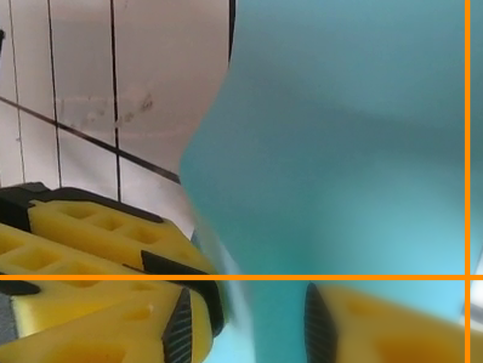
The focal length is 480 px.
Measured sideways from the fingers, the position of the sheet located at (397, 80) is 3.7 cm to the right.
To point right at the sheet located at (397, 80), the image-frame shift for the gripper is up.
